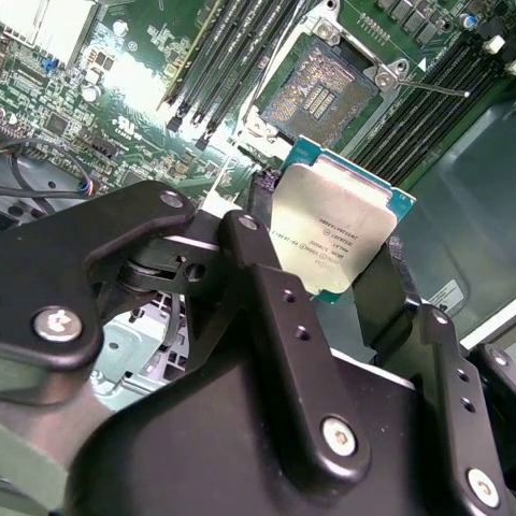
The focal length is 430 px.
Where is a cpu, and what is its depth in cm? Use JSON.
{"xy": [335, 230], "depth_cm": 14.6}
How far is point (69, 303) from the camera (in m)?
0.065
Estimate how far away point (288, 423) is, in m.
0.063
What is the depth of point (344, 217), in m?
0.144
